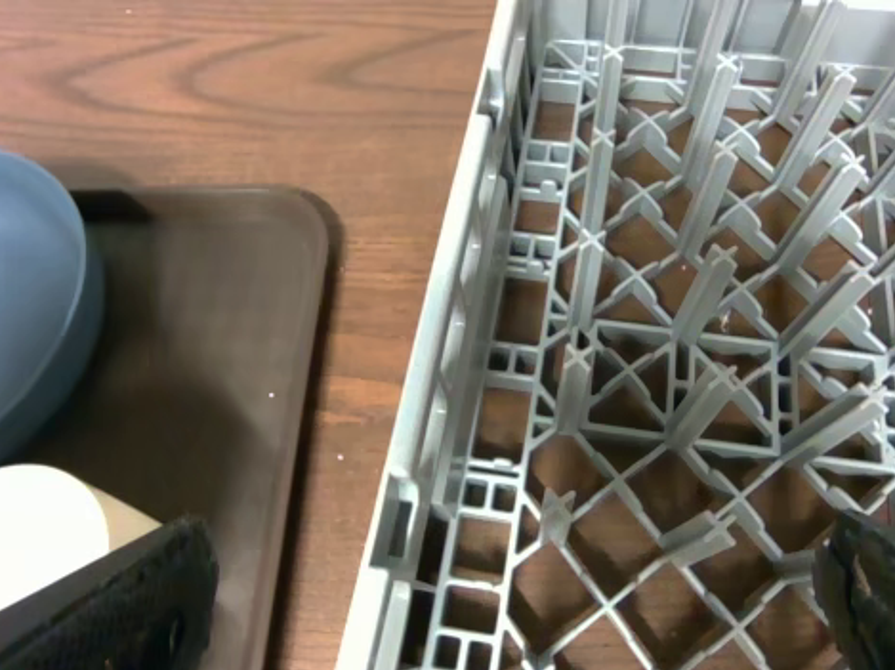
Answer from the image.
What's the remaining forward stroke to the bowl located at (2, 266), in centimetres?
~27.1 cm
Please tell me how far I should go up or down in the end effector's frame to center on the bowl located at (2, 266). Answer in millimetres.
down 38 mm
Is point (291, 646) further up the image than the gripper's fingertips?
no
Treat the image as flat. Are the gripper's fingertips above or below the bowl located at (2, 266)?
below
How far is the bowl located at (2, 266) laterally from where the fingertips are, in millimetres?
left 298 mm
